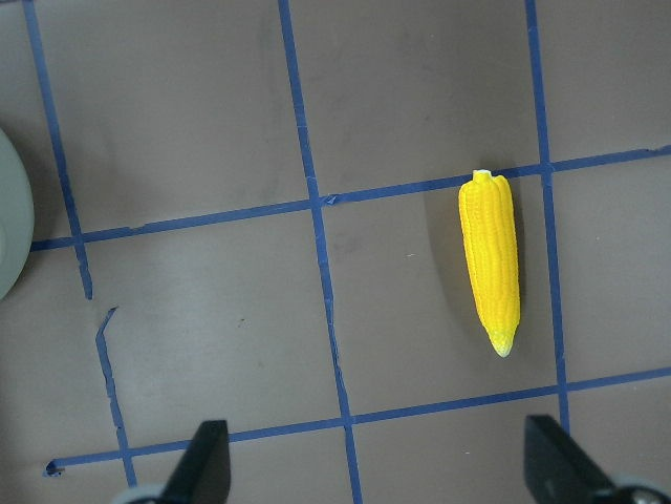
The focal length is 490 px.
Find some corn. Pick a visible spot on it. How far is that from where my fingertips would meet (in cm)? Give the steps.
Where the fingertips would meet: at (373, 429), depth ~ 16.0 cm
Corn: at (485, 200), depth ~ 45.2 cm
Ahead = object depth - fingertip depth = 45.2 - 16.0 = 29.2 cm
Right of the fingertips ~ 12.6 cm
Down from the fingertips ~ -10.8 cm
Total distance = sqrt(ahead**2 + right**2 + down**2) = sqrt(29.2**2 + 12.6**2 + (-10.8)**2) = 33.6 cm
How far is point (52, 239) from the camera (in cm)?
49.4
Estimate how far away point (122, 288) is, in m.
0.503
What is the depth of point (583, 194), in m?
0.498
